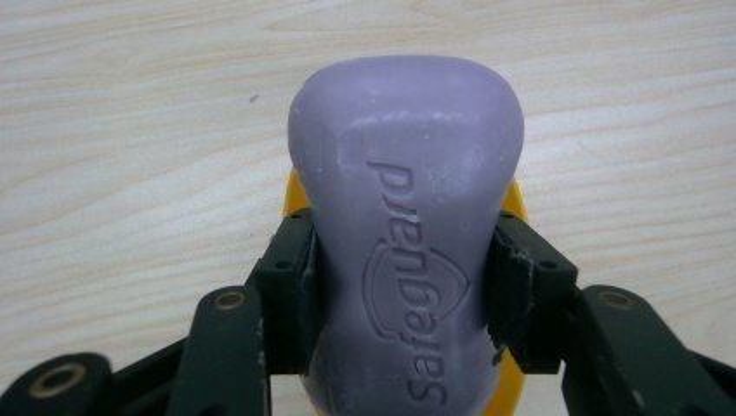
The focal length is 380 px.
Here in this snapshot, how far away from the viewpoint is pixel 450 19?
188 millimetres

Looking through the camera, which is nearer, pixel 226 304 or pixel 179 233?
pixel 226 304

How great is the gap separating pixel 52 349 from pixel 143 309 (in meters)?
0.042

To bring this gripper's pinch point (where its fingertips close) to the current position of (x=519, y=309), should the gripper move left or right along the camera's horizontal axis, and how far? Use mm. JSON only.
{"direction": "right", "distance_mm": 20}

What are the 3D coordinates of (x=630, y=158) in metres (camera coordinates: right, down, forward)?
(0.125, -0.024, 0.179)

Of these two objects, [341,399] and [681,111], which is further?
[681,111]

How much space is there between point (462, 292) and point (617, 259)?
5.18 inches

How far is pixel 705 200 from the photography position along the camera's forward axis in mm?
176

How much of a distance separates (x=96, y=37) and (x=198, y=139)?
0.246 ft

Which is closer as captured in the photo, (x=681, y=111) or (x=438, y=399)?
(x=438, y=399)

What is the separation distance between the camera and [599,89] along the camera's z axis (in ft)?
0.602

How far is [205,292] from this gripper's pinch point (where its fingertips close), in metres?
0.103

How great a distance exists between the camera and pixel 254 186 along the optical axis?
175 millimetres

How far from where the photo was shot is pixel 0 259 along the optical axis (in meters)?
0.169

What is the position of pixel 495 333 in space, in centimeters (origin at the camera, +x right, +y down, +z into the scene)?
(2.8, 2.8, 8.4)

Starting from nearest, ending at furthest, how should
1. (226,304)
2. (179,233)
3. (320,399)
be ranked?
(226,304) → (320,399) → (179,233)

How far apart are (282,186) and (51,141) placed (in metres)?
0.112

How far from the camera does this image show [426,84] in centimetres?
7.4

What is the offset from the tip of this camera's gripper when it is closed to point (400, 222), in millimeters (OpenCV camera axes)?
(-3, -5, -38)

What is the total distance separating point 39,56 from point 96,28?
0.030 meters

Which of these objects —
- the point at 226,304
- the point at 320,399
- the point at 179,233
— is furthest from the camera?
the point at 179,233

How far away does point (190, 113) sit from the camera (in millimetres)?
179

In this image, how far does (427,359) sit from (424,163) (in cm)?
4.2

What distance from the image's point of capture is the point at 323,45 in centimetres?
18.5

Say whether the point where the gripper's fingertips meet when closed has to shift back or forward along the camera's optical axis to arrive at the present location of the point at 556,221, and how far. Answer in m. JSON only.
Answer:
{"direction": "forward", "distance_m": 0.060}

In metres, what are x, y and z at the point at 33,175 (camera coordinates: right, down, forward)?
(-0.156, -0.015, 0.174)

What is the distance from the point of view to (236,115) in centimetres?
17.9
